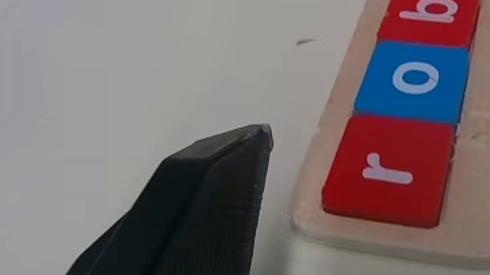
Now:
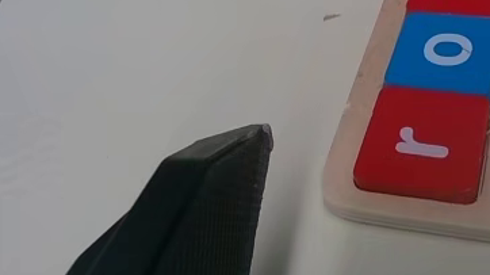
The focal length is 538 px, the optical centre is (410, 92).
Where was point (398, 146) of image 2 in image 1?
[365, 172]
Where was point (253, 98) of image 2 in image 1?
[230, 116]
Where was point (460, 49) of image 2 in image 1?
[428, 78]
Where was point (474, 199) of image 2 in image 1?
[436, 224]
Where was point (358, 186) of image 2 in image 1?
[325, 210]
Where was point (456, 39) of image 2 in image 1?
[424, 68]
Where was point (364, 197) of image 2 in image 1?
[331, 220]
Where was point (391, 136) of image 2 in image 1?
[359, 161]
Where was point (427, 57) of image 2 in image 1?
[395, 85]
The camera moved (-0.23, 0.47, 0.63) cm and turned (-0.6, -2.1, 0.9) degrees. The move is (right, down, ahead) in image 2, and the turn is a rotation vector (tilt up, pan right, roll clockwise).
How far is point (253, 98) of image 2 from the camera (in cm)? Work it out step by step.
In image 1: (230, 116)
Lens distortion: small
Without the rotation = (230, 116) rotated by (0.6, 2.1, -0.9) degrees = (252, 113)
Parallax in y = 113 − 98 = 15 px
Pixels from centre = 113 − 92 = 21 px
Depth = (focal length × move down − pixels from centre × move ahead) / parallax = (538 × 0.47 − 21 × 0.63) / 15 = (252.86 − 13.23) / 15 = 239.63 / 15 = 16.0 cm
